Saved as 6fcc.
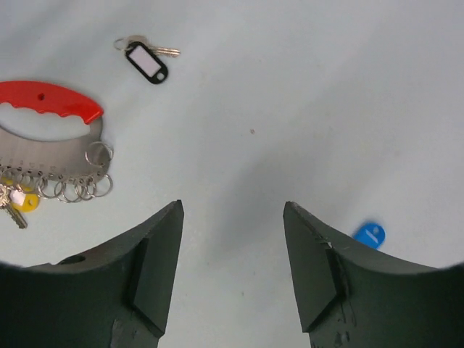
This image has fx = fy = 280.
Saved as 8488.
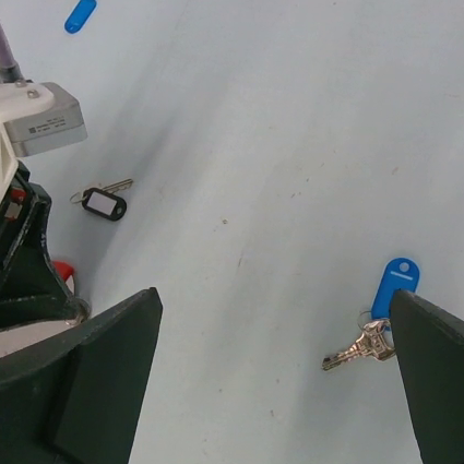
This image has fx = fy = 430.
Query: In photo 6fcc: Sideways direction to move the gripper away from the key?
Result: right
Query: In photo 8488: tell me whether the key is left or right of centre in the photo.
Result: right
